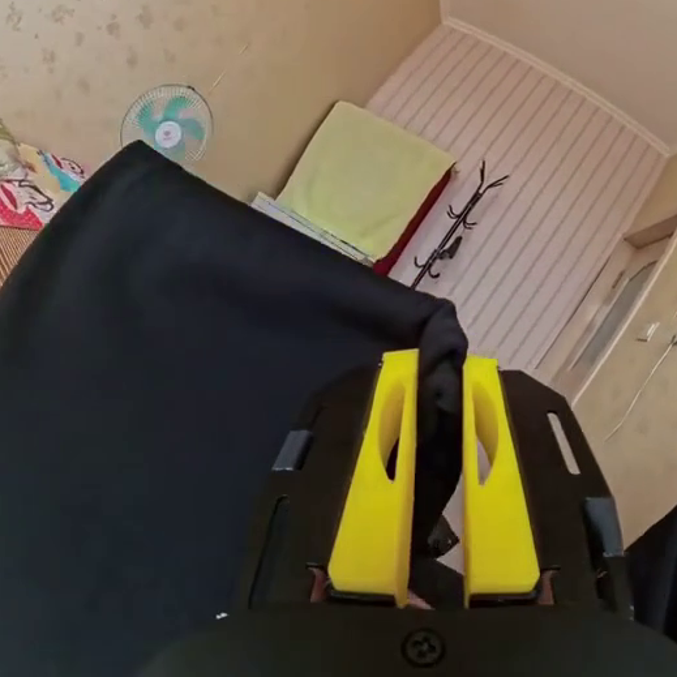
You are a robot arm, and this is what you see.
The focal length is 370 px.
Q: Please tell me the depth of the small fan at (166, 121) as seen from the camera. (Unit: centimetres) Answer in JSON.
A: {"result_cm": 154}
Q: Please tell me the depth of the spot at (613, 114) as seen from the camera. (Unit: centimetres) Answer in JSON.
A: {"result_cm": 247}
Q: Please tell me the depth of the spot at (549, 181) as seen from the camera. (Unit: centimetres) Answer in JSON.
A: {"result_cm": 269}
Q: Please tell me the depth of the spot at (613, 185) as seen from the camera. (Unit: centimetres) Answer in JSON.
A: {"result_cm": 252}
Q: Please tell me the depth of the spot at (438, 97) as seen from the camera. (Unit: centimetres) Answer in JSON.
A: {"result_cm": 290}
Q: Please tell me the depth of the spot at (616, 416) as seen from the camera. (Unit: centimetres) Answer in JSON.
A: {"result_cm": 124}
